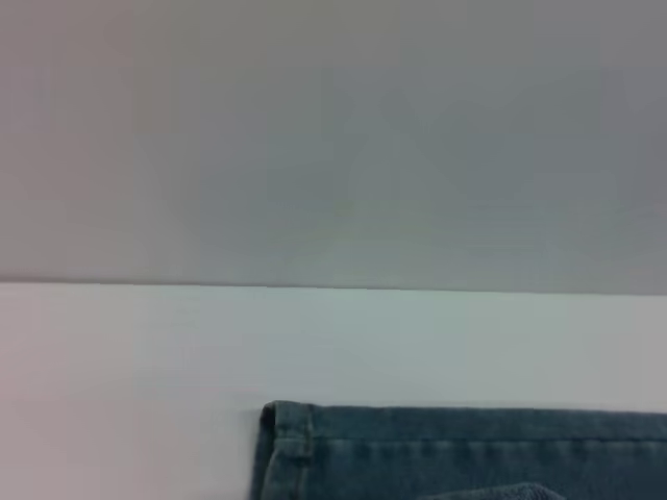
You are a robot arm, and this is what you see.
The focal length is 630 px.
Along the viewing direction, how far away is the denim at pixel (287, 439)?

12.4 inches, roughly.

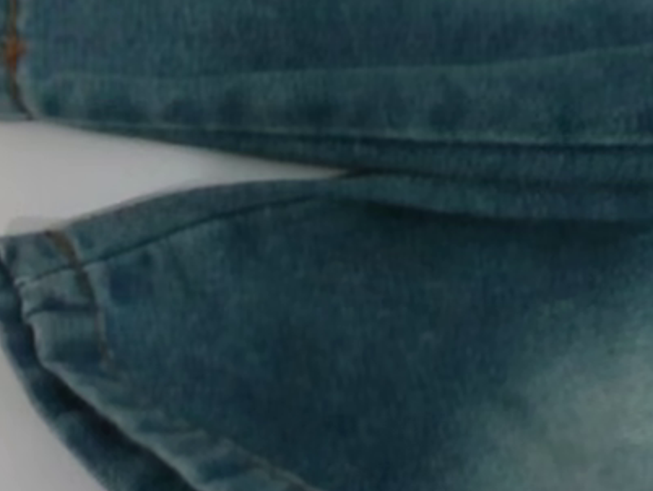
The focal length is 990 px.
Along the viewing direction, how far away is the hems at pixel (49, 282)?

8.5 inches, roughly.

